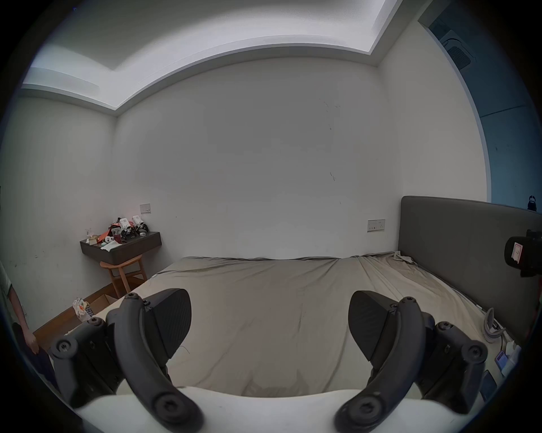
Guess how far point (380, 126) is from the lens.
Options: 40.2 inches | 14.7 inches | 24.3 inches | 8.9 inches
40.2 inches
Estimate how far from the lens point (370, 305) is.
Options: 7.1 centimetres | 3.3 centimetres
7.1 centimetres
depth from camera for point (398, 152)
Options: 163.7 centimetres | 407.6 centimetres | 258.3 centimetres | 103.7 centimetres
103.7 centimetres
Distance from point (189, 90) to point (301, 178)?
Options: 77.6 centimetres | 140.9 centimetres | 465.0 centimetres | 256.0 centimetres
140.9 centimetres
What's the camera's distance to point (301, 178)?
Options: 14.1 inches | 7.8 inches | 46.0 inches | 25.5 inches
46.0 inches
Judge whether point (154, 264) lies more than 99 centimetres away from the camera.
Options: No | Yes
Yes
